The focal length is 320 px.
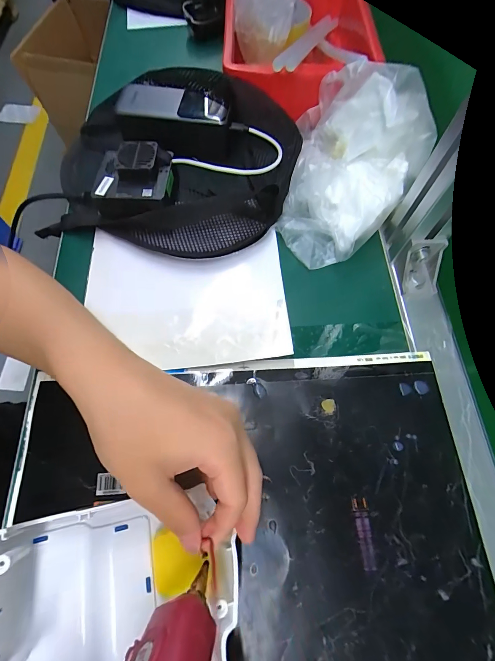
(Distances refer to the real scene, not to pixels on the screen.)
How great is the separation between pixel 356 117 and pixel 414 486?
34.9cm

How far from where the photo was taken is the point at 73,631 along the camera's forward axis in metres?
0.203

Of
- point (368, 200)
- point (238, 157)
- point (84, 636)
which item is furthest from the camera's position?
point (238, 157)

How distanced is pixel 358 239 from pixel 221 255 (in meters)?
0.140

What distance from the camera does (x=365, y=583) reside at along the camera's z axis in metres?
0.232

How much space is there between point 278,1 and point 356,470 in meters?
0.500

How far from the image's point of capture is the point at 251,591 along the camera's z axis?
231 millimetres

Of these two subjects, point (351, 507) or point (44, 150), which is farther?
point (44, 150)

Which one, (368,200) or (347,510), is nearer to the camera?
(347,510)

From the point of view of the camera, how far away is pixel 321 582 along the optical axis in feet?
0.768

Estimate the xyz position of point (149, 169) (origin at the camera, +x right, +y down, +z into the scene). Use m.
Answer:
(-0.099, -0.162, 0.323)

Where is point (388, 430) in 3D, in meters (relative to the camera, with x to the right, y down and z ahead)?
(0.119, 0.084, 0.271)

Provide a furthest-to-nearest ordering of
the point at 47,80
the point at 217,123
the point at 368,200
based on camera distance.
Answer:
the point at 47,80 → the point at 217,123 → the point at 368,200

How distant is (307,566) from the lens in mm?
237

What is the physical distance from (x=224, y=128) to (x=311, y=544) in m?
0.411

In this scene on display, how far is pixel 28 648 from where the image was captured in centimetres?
19.7

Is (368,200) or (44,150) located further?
(44,150)

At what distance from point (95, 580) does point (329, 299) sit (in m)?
0.288

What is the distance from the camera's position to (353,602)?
8.99 inches

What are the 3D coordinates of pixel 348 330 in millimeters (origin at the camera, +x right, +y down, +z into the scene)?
(97, 0, 308)

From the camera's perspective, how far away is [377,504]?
25.2 cm

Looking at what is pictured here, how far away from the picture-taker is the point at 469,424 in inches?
10.80

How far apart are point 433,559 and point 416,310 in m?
0.206
